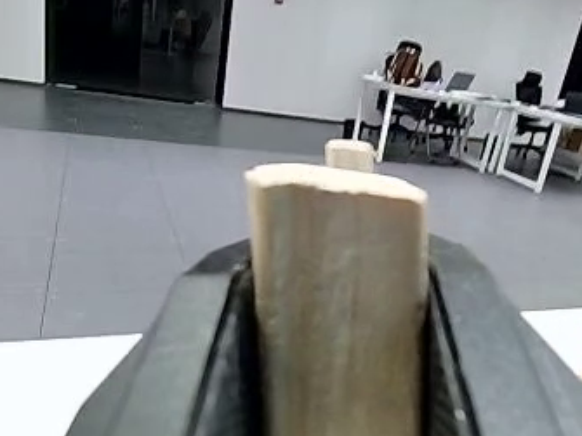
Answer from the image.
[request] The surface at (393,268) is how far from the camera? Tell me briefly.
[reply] 7.0 centimetres.
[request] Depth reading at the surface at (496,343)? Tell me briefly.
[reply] Maybe 6.3 centimetres.
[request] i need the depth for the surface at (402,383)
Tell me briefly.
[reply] Estimated at 7.2 centimetres.
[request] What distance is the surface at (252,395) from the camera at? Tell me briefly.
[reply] The surface at (252,395) sits about 7.7 centimetres away.
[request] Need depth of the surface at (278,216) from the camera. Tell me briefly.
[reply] Maybe 7.0 centimetres.
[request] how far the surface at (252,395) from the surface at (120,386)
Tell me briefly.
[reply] About 1.9 centimetres.
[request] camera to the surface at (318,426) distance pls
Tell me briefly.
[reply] Around 7.5 centimetres.
